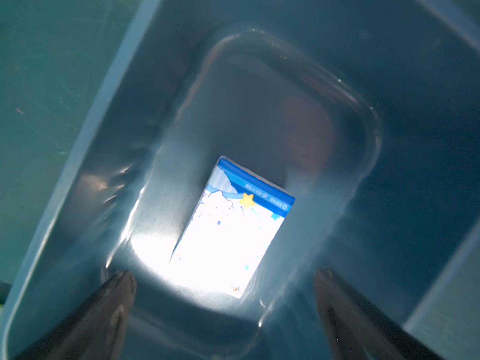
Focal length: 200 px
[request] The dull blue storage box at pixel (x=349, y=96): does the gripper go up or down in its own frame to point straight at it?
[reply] It's up.
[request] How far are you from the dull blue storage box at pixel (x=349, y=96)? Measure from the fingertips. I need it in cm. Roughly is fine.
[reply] The gap is 14 centimeters.
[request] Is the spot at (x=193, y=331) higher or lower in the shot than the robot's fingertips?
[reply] The spot at (x=193, y=331) is lower in the shot.
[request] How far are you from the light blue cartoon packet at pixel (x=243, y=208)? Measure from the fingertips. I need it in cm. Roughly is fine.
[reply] The gap is 4 centimeters.
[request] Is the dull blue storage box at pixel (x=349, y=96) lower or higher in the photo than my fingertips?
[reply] In the photo, the dull blue storage box at pixel (x=349, y=96) appears higher than the fingertips.
